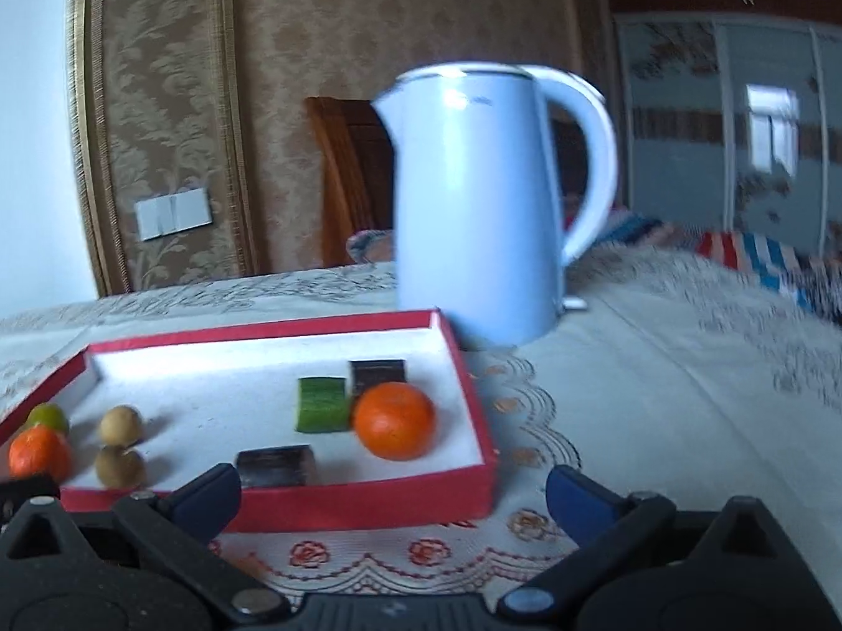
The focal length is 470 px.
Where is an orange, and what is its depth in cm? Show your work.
Location: (395, 414)
Edges: (352, 421), (436, 421)
Apparent size = 436 - 352 = 84 px
Real size ≈ 4.3 cm
Depth = focal length * real size / apparent size = 470 * 4.3 / 84 = 24.1 cm
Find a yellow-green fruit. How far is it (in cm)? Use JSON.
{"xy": [45, 414], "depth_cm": 25.4}
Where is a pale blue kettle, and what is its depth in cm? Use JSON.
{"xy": [485, 246], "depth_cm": 35.1}
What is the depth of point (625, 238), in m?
1.565
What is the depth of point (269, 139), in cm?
111.4
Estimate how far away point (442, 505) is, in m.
0.192
